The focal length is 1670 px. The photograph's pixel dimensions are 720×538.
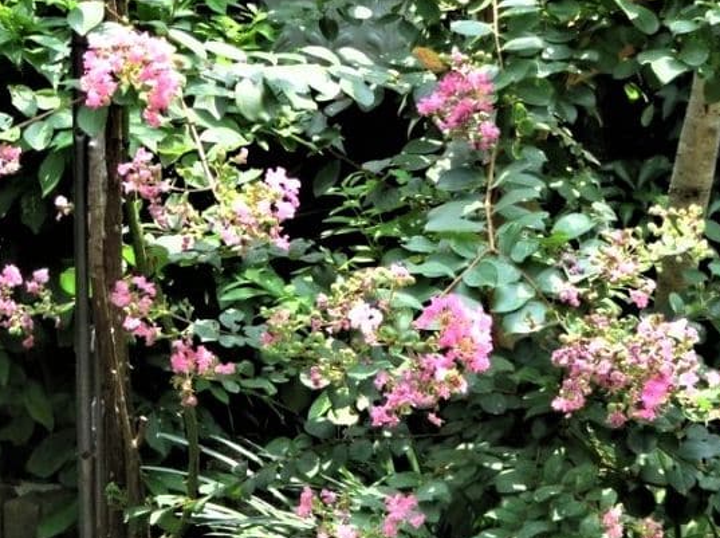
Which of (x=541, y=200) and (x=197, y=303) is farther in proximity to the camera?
(x=197, y=303)

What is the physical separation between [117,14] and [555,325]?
830 mm

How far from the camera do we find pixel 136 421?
3.17m

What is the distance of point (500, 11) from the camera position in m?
2.70

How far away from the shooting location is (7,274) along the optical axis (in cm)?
286

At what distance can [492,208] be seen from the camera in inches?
99.2

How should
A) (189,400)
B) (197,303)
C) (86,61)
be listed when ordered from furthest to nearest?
(197,303)
(189,400)
(86,61)

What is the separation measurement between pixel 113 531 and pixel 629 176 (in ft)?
7.02

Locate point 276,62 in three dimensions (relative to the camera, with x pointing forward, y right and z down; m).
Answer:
(2.98, -0.15, -0.37)

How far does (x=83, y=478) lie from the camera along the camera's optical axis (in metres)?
2.64

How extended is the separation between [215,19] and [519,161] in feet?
4.61

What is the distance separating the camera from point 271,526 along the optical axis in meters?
3.22

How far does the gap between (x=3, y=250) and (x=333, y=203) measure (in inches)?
40.0

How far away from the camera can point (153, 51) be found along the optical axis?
2302 millimetres

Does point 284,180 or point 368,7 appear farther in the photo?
point 368,7

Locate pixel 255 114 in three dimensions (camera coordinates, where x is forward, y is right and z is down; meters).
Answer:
(2.47, -0.15, -0.23)

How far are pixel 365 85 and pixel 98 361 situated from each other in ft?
2.08

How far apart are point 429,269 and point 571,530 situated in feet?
1.50

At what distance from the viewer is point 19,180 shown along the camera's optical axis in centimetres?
360

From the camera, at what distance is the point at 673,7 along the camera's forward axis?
2.64 meters

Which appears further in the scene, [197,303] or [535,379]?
[197,303]

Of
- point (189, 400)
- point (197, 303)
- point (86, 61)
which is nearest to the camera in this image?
point (86, 61)

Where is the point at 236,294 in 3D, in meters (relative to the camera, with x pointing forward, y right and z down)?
(3.23, -0.24, 0.05)
